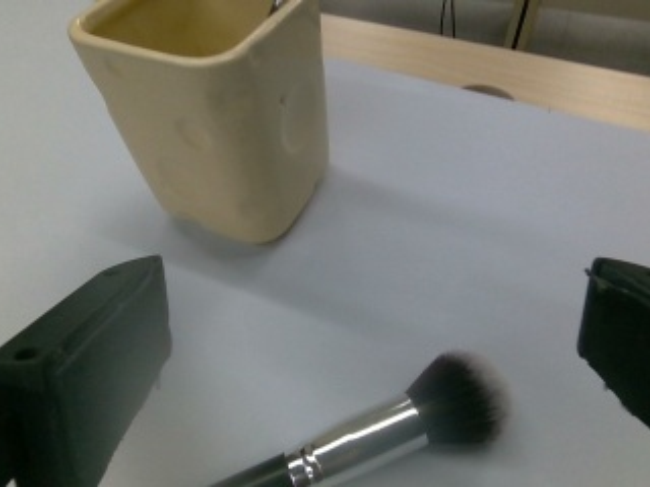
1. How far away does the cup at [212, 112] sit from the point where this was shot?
roughly 163 millimeters
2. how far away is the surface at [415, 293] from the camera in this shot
roughly 212 millimeters
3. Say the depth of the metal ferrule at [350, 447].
roughly 159 millimeters
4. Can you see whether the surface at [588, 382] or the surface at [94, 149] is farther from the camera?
the surface at [94, 149]
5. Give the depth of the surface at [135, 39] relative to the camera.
roughly 199 millimeters
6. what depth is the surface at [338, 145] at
roughly 280 millimeters
